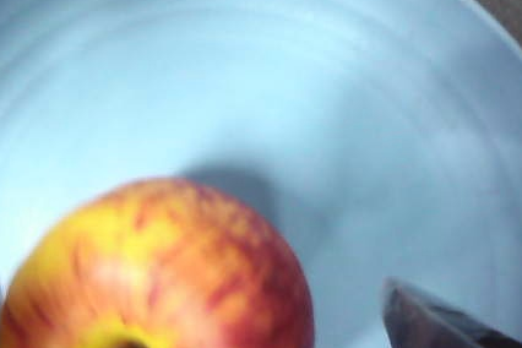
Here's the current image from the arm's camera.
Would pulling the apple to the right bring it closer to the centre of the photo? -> yes
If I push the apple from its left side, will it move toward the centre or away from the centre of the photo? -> toward the centre
